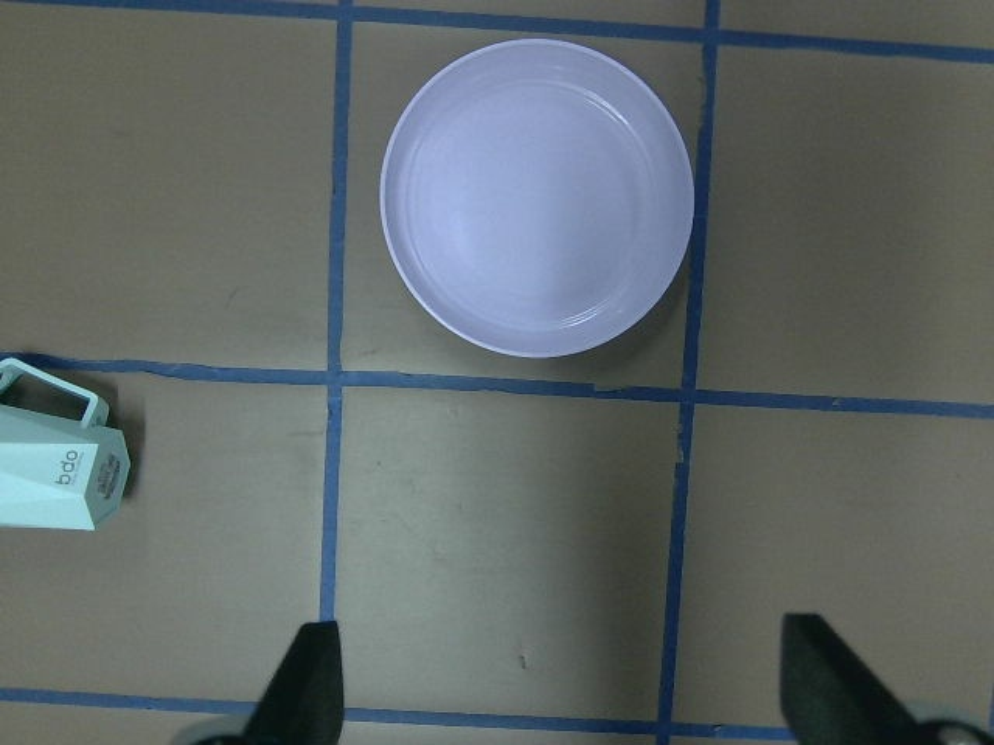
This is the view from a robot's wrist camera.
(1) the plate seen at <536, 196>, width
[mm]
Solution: 201
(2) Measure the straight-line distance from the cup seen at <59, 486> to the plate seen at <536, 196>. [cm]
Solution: 34.7
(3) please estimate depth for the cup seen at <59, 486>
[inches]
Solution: 17.0
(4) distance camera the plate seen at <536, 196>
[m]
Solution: 0.480
